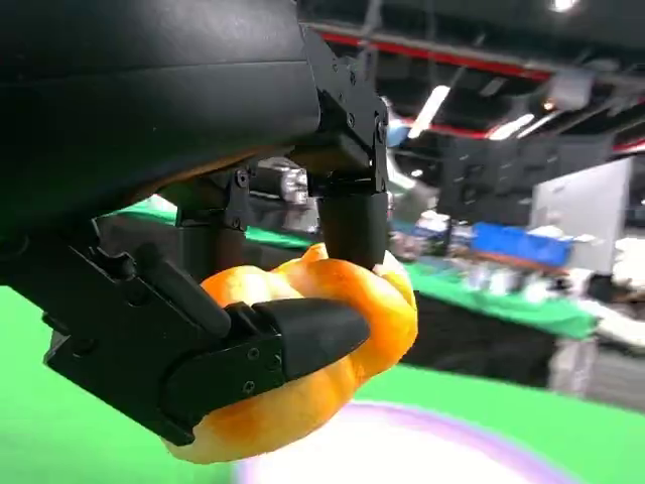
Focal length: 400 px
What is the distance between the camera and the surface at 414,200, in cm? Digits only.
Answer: 166.0
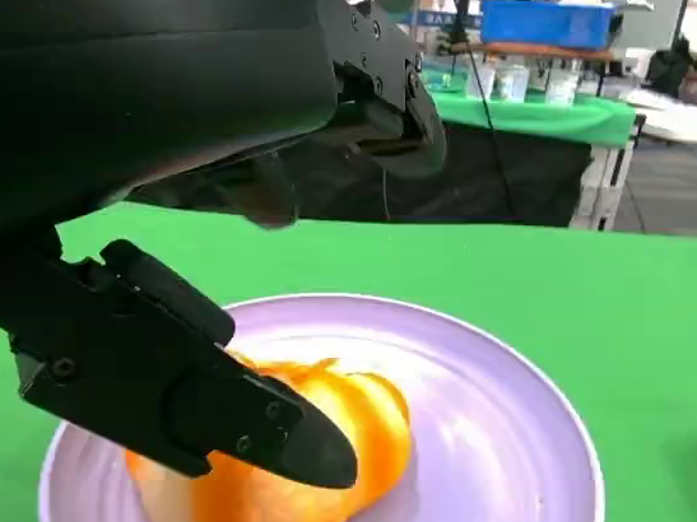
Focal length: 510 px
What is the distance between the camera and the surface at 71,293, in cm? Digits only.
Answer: 7.9
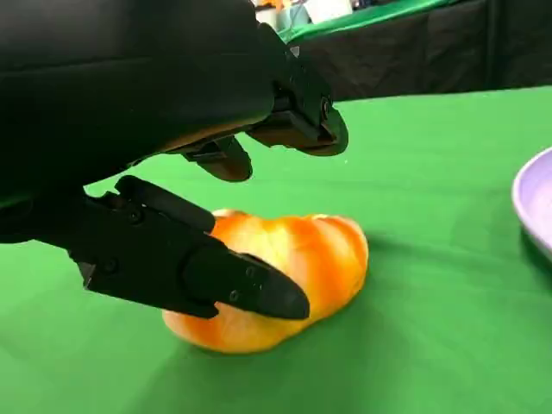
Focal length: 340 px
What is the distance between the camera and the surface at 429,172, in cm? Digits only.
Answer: 25.7
